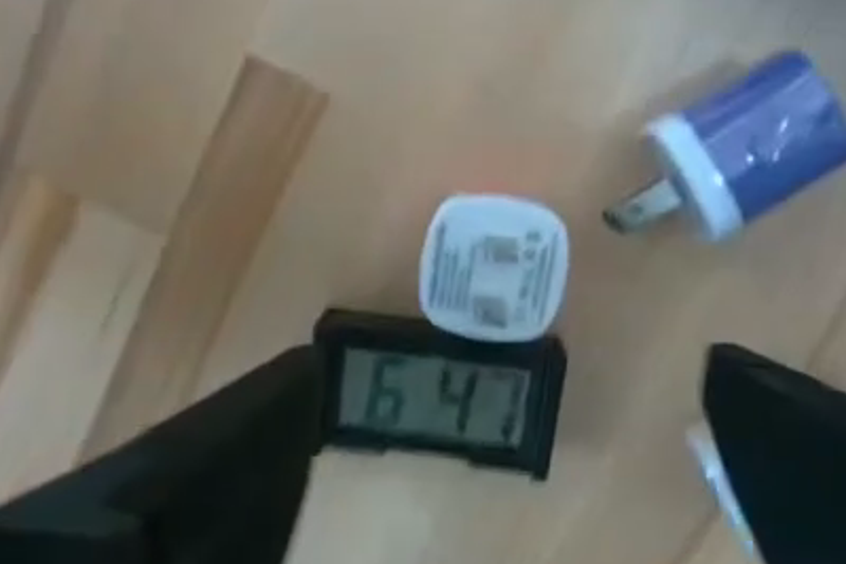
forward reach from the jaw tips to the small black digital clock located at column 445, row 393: 2.0 in
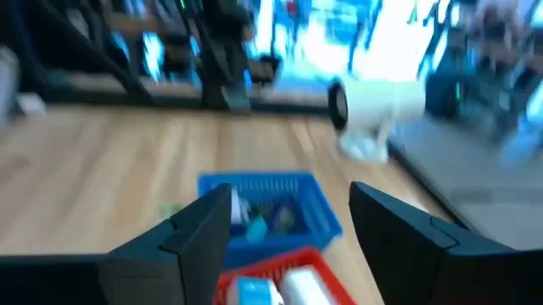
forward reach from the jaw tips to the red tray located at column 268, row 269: 4.2 in
